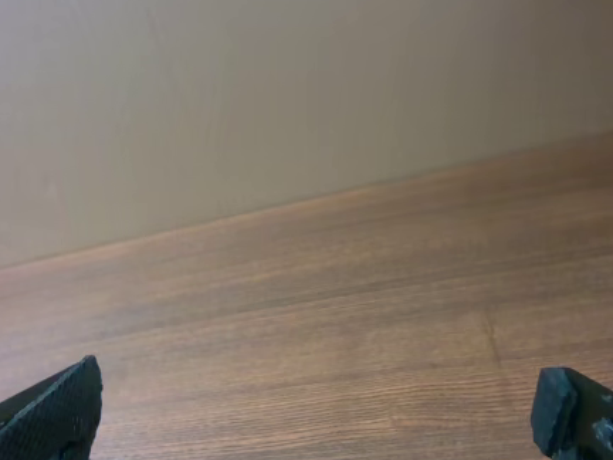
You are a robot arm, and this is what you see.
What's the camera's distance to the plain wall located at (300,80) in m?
roughly 0.563 meters
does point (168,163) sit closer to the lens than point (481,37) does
no
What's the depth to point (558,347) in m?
roughly 0.307 meters
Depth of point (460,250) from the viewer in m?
roughly 0.433 meters
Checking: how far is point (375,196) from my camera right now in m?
roughly 0.587 meters
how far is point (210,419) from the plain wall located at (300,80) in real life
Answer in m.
roughly 0.396 meters
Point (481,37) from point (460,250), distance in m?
roughly 0.264 meters
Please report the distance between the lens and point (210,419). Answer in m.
roughly 0.343 meters
